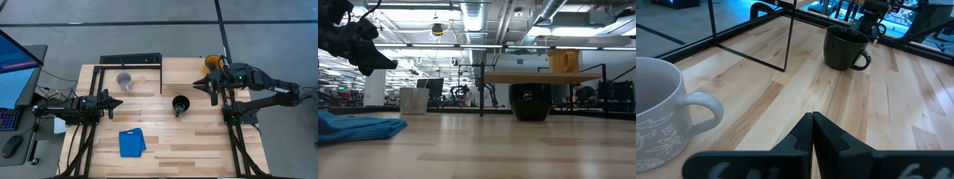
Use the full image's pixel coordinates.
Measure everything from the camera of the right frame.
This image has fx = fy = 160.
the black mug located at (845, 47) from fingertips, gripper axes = right by 10.2 centimetres, up by 2.3 centimetres and forward by 29.3 centimetres
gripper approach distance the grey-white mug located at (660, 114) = 3.3 centimetres
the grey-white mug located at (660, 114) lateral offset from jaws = left by 13.5 centimetres
